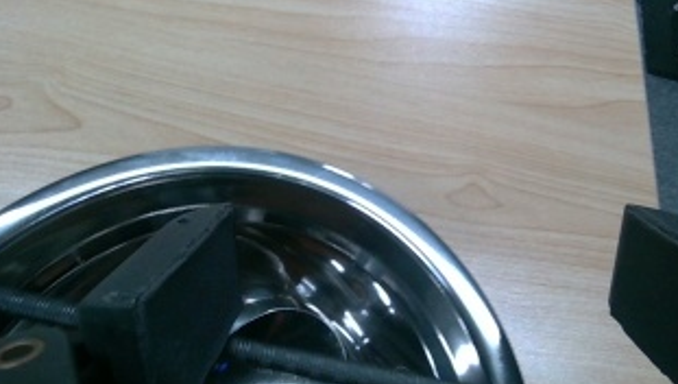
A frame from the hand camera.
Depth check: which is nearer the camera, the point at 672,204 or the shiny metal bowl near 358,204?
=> shiny metal bowl near 358,204
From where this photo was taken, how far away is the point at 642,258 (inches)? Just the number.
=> 3
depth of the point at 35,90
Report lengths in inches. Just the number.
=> 7
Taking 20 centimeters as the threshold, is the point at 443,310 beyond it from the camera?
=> no
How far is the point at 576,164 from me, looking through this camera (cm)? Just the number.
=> 19
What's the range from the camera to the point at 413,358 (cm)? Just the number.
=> 12
